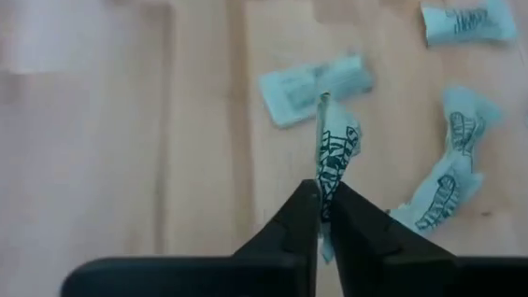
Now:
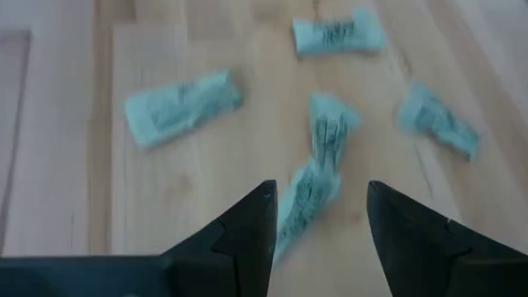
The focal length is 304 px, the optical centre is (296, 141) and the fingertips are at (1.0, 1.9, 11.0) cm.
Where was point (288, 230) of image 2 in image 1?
[431, 220]
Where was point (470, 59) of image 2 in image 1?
out of view
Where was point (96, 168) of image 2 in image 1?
[237, 142]
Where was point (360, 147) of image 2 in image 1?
[494, 146]
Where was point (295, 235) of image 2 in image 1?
[436, 225]
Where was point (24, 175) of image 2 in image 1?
[176, 141]
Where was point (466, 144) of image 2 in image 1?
out of view
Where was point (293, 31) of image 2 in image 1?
[422, 16]
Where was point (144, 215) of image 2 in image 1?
[284, 192]
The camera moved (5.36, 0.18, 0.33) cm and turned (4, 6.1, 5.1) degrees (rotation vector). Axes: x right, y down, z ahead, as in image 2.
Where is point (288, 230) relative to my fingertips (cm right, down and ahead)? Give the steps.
Same point in image 1: (431, 220)
Lens distortion: small
Without the rotation = (431, 220) rotated by (-4, -6.1, -5.1) degrees = (403, 229)
Shift in x = 403 - 288 = 115 px
Pixels from centre = 403 - 296 = 107 px
Depth = (focal length * move right - pixels from centre * move ahead) / shift = (304 * 5.36 - 107 * 0.33) / 115 = (1629.44 - 35.31) / 115 = 1594.13 / 115 = 13.9 cm
Right of the camera = (x - centre x) * depth / focal length = (288 - 296) * 13.9 / 304 = -0.4 cm
Down from the camera = (y - centre y) * depth / focal length = (230 - 141) * 13.9 / 304 = 4.1 cm
Offset = (right, down, depth) - fingertips = (-0.4, 4.1, 13.9) - (1.0, 1.9, 11.0) = (-1.4, 2.2, 2.9) cm
Is that point where the fingertips would close? no
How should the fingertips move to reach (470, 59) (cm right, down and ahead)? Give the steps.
Same point in image 1: out of view, so can't triangulate
Depth: about 21.4 cm
Right of the camera: about 12.4 cm
Down from the camera: about -5.8 cm
Offset = (right, down, depth) - fingertips = (12.4, -5.8, 21.4) - (1.0, 1.9, 11.0) = (11.4, -7.7, 10.4) cm
Is that point where the fingertips would close? no
